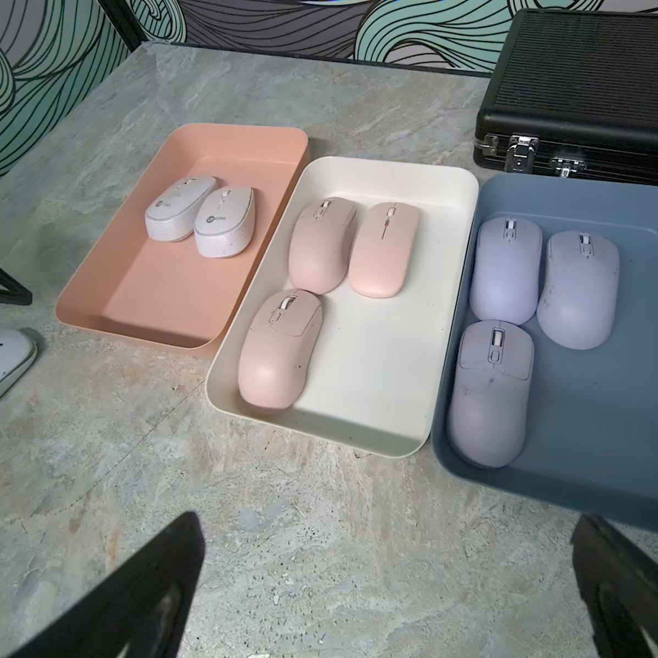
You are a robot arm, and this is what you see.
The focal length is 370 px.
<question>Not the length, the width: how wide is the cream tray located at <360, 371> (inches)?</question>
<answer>8 in</answer>
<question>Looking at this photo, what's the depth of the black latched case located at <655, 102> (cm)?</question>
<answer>36 cm</answer>
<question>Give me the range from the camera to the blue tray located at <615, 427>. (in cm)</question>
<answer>29 cm</answer>
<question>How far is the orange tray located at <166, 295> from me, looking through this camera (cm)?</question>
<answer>40 cm</answer>
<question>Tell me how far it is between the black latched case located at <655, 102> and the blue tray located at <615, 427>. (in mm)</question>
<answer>296 mm</answer>
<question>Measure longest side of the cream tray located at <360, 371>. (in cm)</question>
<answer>27 cm</answer>
